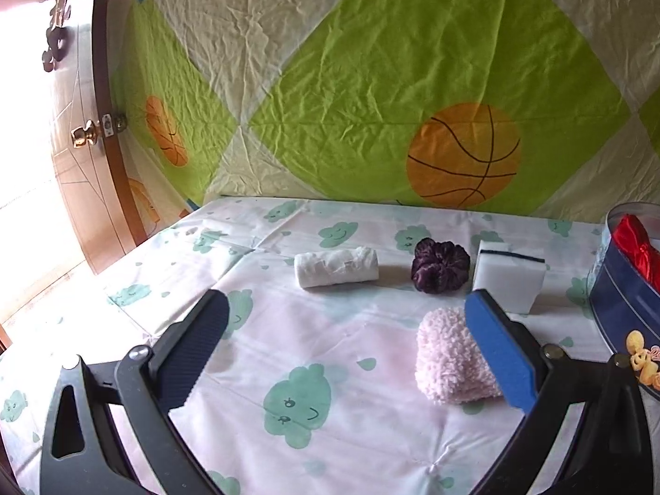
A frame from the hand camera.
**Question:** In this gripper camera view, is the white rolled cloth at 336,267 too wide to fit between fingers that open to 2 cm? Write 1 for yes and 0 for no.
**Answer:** 1

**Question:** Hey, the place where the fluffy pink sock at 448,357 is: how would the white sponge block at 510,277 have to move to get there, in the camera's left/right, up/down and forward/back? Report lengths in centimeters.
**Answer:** left 6.7; down 3.6; back 4.4

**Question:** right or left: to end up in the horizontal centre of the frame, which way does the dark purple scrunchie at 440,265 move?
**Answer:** left

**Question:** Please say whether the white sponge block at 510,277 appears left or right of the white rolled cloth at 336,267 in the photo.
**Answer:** right

